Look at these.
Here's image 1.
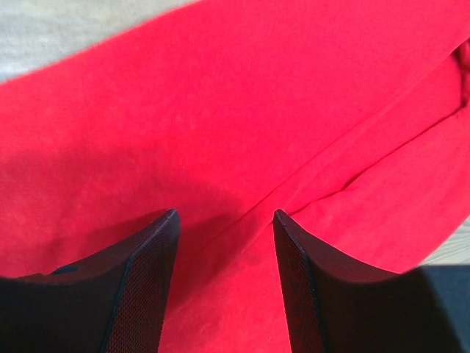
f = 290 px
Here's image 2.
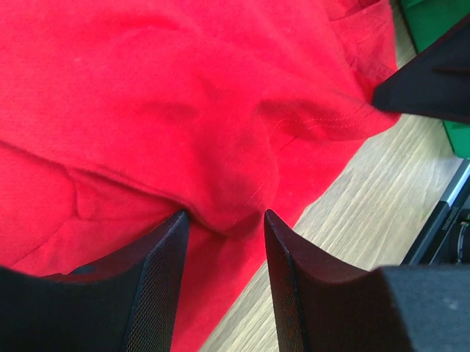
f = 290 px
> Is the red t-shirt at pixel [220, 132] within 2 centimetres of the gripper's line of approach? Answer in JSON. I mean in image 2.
{"result": false}
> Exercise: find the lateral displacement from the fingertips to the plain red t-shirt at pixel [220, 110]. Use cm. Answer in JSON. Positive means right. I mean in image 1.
{"right_cm": -0.3}
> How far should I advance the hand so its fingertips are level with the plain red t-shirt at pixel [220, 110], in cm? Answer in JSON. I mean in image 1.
{"result_cm": 5.4}
